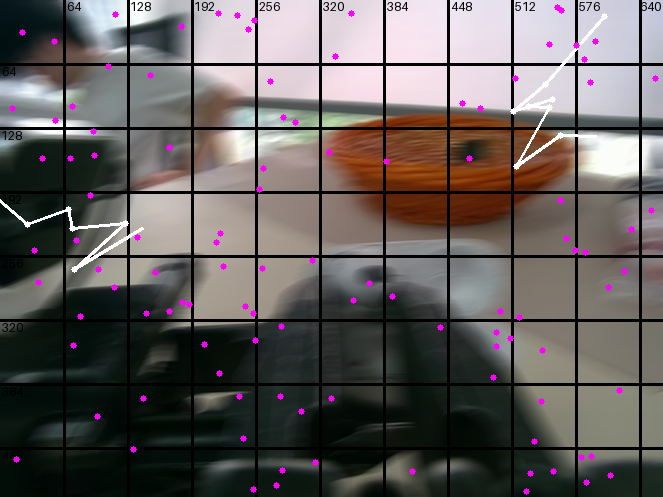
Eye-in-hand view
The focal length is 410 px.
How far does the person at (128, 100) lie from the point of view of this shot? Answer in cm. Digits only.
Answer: 108.3
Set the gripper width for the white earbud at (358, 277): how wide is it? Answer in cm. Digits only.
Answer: 1.7
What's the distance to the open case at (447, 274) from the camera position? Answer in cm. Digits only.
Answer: 10.8
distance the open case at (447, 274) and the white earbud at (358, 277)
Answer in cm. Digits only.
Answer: 2.7
